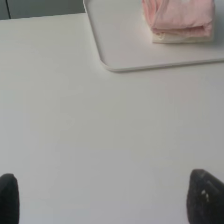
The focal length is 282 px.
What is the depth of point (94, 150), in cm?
43.7
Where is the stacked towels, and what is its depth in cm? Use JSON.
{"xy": [179, 18], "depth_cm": 55.2}
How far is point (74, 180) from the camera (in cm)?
40.6
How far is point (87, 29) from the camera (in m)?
0.63
